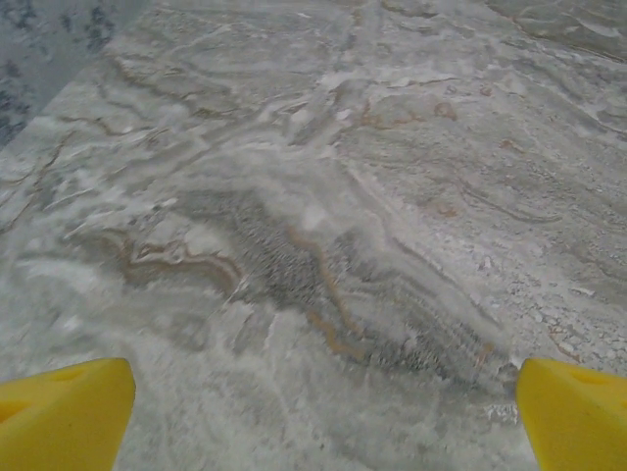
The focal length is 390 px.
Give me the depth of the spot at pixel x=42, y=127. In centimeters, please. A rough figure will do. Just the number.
22
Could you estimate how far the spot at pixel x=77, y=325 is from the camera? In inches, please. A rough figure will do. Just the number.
6
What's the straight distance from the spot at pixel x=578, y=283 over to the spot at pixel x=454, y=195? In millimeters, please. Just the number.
67
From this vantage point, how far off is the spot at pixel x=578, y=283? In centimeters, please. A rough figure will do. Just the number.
17
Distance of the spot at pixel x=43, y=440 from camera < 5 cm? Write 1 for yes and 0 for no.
0
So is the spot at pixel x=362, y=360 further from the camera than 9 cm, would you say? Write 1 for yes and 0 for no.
1
